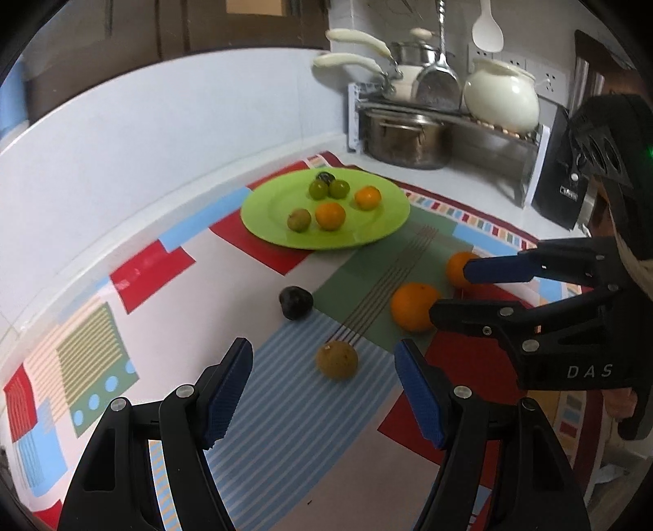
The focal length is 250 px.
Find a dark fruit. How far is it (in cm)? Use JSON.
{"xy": [295, 302], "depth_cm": 19.6}
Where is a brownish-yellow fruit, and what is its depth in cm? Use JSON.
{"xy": [337, 360], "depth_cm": 15.8}
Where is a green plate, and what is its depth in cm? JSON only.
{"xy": [265, 212], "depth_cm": 31.4}
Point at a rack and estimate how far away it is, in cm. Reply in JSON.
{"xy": [444, 118], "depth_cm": 34.9}
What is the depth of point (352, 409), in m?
0.15
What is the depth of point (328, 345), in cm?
16.5
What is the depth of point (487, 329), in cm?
10.1
